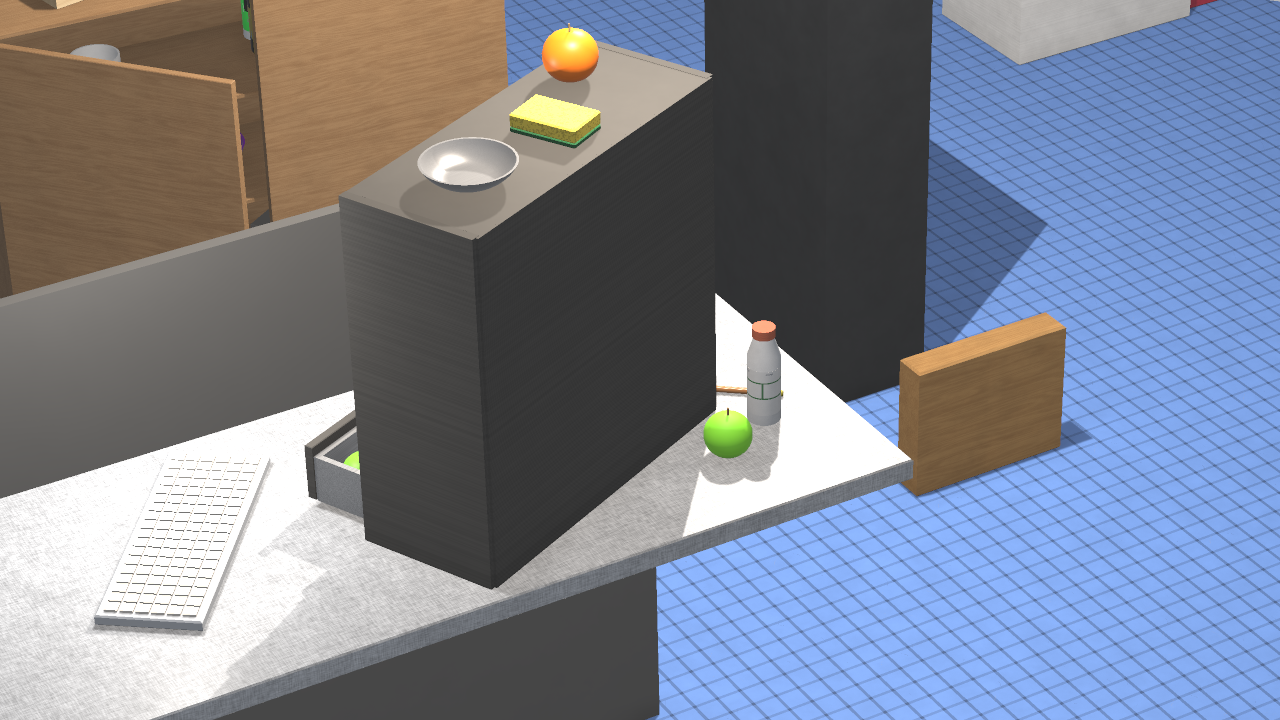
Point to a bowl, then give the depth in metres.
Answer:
(468, 163), 3.905 metres

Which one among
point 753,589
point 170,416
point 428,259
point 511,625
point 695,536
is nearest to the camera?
point 428,259

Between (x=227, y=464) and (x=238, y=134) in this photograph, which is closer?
(x=227, y=464)

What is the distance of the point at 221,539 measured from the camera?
4.08m

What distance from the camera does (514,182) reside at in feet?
12.71

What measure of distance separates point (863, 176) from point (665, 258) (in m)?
1.65

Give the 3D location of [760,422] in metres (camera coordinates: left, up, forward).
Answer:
(-0.153, -0.079, 4.301)

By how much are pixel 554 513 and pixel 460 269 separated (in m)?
0.41

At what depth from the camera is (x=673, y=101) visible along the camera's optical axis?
4037 millimetres

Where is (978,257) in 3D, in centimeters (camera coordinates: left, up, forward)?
(-63.8, 19.3, 637.2)

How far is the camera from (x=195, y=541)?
13.402ft

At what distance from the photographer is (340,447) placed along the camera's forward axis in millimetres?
4152

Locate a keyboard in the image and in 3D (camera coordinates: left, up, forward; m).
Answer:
(183,541), at (0.551, -0.219, 4.081)

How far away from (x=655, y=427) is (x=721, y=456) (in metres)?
0.09

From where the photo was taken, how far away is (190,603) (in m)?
3.97

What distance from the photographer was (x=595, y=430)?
4099mm

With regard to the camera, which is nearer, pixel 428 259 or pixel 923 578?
pixel 428 259

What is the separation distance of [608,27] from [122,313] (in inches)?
118.39

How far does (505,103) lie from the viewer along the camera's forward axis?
404.2 cm
